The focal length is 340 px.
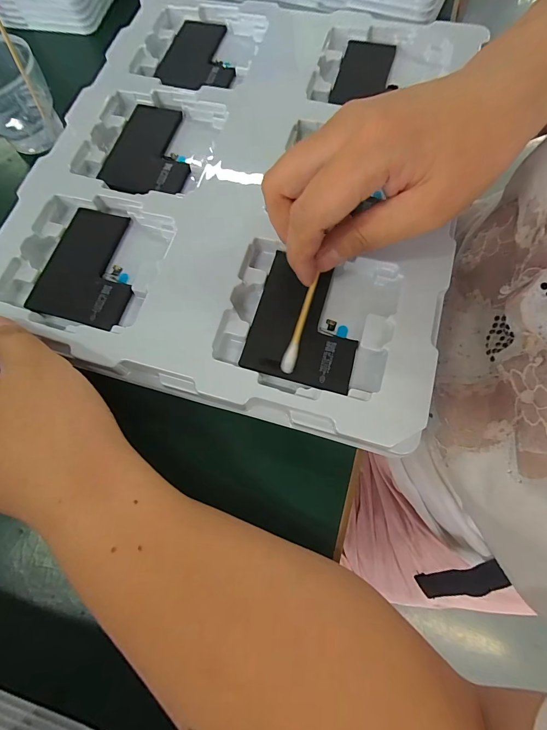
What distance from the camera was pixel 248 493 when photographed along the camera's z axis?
0.18 metres

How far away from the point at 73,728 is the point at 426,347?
24.4cm

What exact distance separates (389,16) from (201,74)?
0.496 feet

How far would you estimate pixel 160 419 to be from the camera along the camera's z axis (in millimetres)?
189

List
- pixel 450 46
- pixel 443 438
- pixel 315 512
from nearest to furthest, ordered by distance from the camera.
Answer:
pixel 315 512 < pixel 443 438 < pixel 450 46

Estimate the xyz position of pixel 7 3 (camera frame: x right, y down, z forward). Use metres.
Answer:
(-0.241, -0.327, 0.303)

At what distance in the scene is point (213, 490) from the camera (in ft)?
0.60

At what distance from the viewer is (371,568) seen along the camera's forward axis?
0.33 meters

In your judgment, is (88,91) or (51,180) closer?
(51,180)

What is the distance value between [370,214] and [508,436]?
5.55 inches

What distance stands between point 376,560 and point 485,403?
0.21 metres

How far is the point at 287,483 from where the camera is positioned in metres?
0.18

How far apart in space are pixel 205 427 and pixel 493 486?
157 mm

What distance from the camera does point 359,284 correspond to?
8.03 inches

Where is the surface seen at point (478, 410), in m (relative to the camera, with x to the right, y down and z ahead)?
(0.125, 0.027, 0.204)

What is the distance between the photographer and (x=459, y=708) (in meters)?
0.13

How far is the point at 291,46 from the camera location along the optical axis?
266 millimetres

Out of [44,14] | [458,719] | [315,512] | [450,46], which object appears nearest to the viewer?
[458,719]

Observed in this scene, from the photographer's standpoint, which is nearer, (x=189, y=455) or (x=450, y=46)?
(x=189, y=455)

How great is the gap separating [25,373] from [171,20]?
326mm

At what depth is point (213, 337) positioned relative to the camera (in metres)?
0.18

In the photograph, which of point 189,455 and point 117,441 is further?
point 189,455

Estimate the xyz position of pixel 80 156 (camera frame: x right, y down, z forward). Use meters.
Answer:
(-0.135, -0.146, 0.235)
